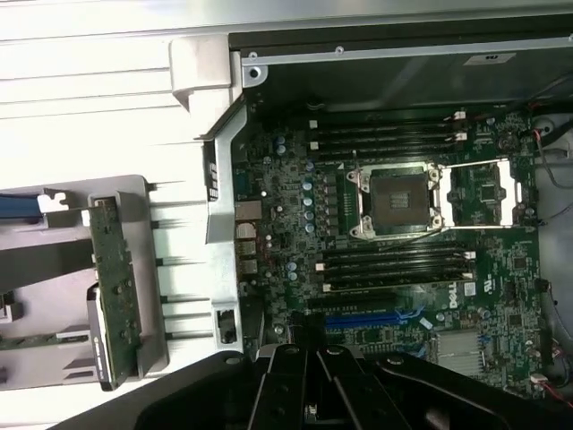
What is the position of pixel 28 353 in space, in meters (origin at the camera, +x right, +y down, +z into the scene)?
(-0.270, 0.140, 0.365)

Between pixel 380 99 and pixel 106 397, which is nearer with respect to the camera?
pixel 380 99

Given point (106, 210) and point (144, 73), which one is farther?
point (144, 73)

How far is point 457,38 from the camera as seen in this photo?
0.669 feet

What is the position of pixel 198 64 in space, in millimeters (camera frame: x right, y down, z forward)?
(-50, -89, 200)

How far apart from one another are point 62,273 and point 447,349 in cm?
37.4

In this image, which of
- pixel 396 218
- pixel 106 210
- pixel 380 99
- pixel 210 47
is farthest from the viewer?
pixel 396 218

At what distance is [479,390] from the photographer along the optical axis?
86 mm

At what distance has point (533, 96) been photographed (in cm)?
32.9

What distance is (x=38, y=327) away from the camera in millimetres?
364

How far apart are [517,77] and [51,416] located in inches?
21.75

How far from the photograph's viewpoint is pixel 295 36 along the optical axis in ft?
0.657

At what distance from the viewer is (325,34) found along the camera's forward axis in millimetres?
201

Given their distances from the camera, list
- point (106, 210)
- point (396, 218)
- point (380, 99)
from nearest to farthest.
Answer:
point (106, 210) < point (380, 99) < point (396, 218)

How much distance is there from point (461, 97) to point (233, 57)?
0.791 ft

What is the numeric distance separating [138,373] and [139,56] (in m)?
0.317

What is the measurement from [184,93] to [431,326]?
316mm

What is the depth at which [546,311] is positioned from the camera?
36.3cm

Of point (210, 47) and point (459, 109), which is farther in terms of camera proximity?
point (459, 109)

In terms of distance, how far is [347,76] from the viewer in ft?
0.802

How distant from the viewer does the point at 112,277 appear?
12.03 inches

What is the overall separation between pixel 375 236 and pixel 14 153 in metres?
0.385

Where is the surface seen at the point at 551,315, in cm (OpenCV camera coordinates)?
(27.9, 10.1, 36.5)
